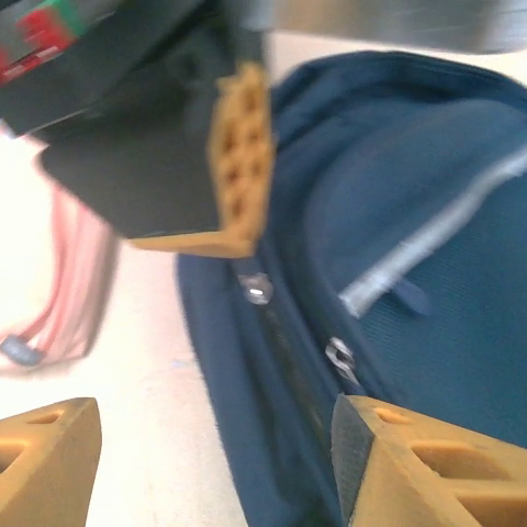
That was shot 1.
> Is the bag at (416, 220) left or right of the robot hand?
Right.
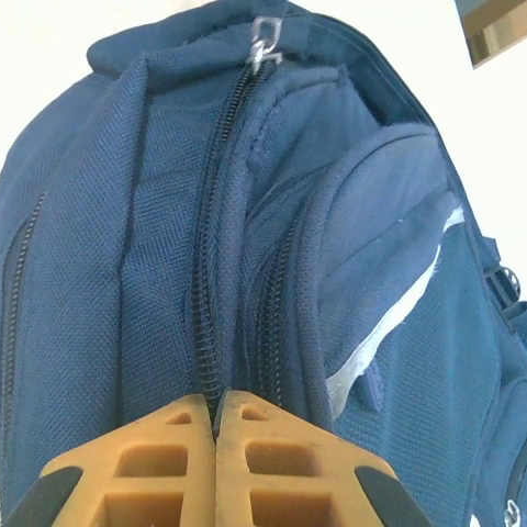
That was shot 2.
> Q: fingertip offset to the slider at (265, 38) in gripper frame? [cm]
Roughly 1.7 centimetres to the right, 7.4 centimetres up and 12.4 centimetres forward.
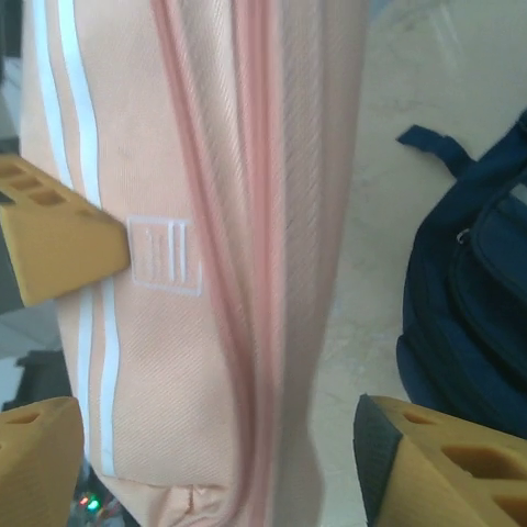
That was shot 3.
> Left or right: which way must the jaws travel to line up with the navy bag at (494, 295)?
Right!
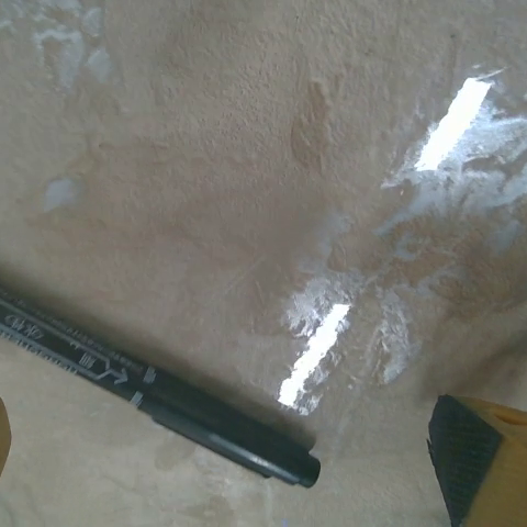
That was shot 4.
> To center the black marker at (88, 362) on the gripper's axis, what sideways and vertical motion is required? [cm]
Jog 2.9 centimetres to the left and 1.1 centimetres up.
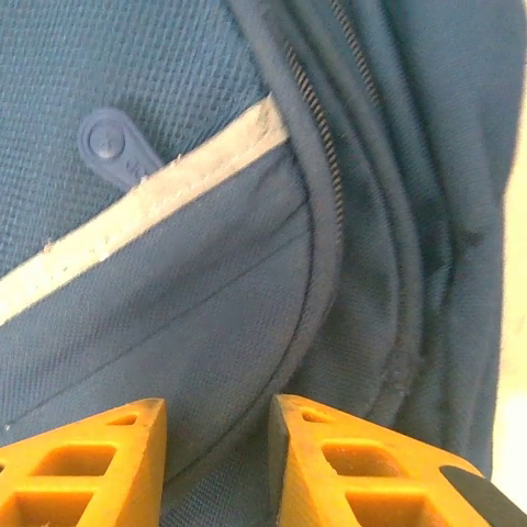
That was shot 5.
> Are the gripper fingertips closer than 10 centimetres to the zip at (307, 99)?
yes
